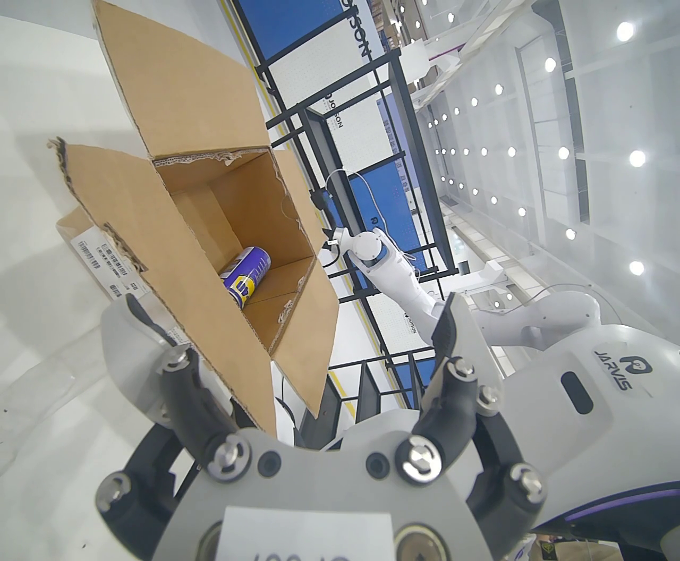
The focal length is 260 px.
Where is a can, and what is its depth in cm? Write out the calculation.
Location: (245, 272)
Opposite edges: (230, 264), (259, 284)
Size in the image = sqrt((259 - 230)^2 + (284 - 264)^2) = 35 px
Physical size ≈ 6.1 cm
Depth = focal length * physical size / size in the image = 260 * 6.1 / 35 = 45.3 cm
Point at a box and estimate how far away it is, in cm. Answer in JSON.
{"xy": [185, 90], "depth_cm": 25.7}
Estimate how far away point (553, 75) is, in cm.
317.3
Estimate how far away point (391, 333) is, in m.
3.82
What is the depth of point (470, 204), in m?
5.87
